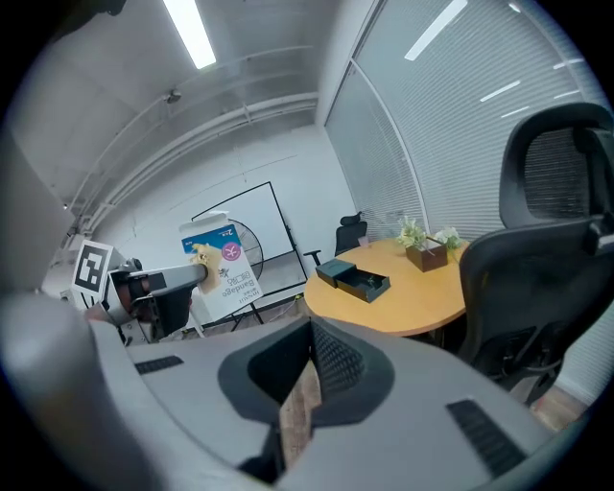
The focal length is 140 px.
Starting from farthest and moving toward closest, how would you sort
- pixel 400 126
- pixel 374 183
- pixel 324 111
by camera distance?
pixel 324 111 > pixel 374 183 > pixel 400 126

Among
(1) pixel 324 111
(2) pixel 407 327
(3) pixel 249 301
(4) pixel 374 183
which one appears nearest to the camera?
(3) pixel 249 301

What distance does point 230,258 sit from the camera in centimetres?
20.3

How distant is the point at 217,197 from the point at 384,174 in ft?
7.085

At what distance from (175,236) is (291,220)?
1.881 meters

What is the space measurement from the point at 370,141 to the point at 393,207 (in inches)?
25.87

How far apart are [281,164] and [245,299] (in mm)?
2194

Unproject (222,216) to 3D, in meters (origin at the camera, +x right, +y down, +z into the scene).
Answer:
(-0.146, -0.048, 0.216)

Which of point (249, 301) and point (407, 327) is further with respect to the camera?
point (407, 327)

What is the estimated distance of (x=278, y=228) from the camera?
5.535 feet

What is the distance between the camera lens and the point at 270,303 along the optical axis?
2.135m

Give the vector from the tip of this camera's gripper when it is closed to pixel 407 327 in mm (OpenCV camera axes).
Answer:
(275, 175, 218)

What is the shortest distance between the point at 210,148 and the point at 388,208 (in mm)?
2669

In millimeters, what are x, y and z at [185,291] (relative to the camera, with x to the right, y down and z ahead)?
(-168, 62, 155)

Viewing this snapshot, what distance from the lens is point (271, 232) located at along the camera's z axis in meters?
1.688

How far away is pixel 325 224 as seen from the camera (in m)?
2.078

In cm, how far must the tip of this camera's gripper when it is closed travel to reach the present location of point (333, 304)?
51.4

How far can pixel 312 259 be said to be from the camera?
2152mm

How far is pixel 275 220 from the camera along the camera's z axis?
167.3 centimetres

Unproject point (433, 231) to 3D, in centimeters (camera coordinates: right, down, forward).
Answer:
(90.6, -10.0, 88.0)

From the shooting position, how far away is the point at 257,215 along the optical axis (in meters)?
1.647

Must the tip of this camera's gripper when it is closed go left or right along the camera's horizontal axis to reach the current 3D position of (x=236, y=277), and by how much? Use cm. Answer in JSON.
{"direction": "left", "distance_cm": 10.3}

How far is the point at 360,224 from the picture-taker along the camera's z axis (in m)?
1.662

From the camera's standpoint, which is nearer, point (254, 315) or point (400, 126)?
point (400, 126)

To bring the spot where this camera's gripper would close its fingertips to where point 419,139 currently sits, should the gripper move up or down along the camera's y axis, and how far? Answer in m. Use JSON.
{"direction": "up", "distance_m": 0.742}

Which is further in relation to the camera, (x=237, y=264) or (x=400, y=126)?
(x=400, y=126)

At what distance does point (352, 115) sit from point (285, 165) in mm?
1147
